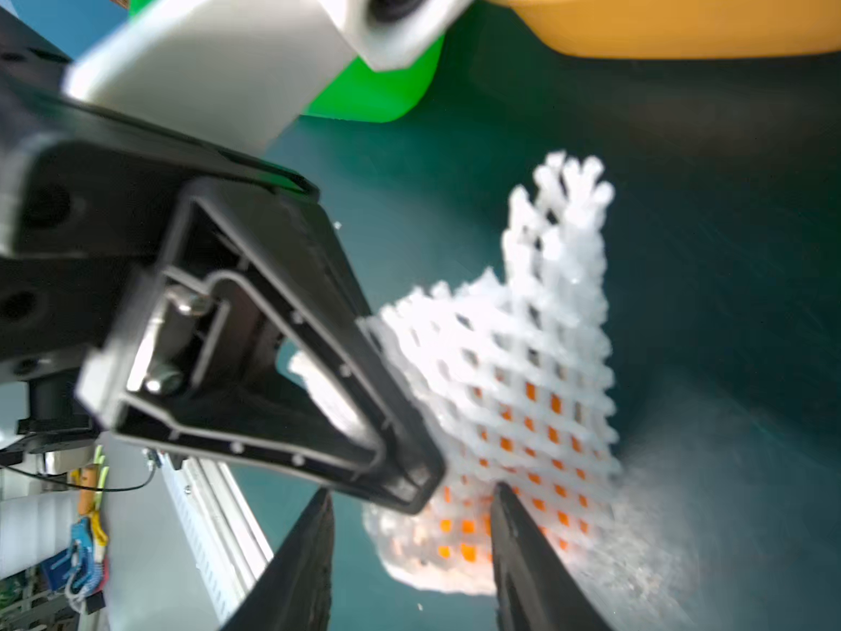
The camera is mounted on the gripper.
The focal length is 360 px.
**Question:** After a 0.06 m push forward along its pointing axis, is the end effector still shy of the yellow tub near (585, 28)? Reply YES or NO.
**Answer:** YES

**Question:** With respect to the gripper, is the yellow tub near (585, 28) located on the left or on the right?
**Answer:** Pretty sure it's right.

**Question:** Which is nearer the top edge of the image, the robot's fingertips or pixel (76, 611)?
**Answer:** The robot's fingertips are nearer the top of the image than pixel (76, 611).

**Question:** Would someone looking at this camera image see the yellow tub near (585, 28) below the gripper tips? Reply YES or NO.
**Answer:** NO.

